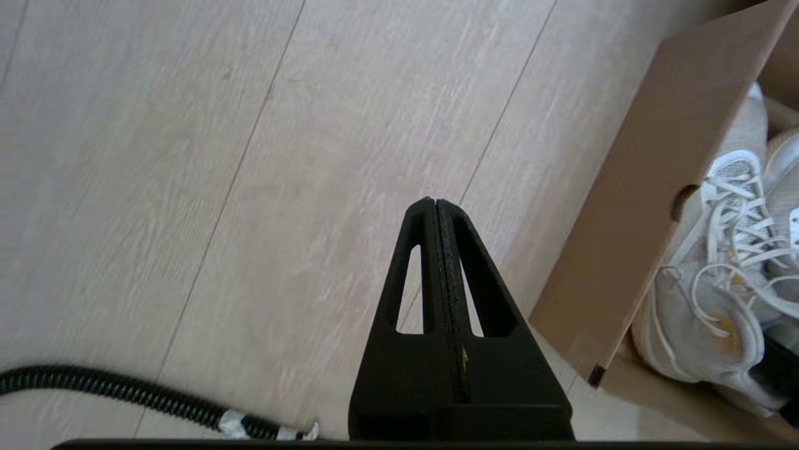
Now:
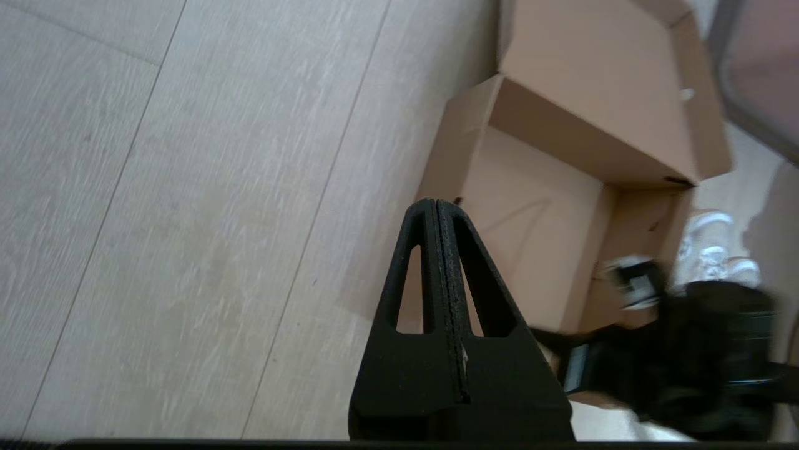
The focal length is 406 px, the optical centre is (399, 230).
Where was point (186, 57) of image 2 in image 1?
out of view
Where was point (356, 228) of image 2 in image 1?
[513, 208]
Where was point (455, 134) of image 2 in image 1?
[676, 95]
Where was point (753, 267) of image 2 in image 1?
out of view
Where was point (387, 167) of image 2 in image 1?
[565, 133]
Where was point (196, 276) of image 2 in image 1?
[325, 244]
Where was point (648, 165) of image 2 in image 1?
out of view
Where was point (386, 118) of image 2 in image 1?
[573, 67]
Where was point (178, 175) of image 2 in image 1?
[317, 126]
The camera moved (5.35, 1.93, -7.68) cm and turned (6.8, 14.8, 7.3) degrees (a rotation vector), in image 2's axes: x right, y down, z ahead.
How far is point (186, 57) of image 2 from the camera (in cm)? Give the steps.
In image 1: out of view, so can't triangulate
Depth by eye ~ 37.7 cm
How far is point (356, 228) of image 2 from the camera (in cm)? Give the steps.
In image 1: (513, 208)
Lens distortion: small
Corrected for the turn = (513, 208) rotated by (-6.8, -14.8, -7.3) degrees = (405, 249)
Disparity in x = 405 - 356 = 49 px
Pixels from centre = 405 - 399 = 6 px
Depth = (focal length * move right - pixels from centre * move ahead) / disparity = (406 * 5.35 - 6 * (-7.68)) / 49 = (2172.1 - (-46.08)) / 49 = 2218.18 / 49 = 45.3 cm
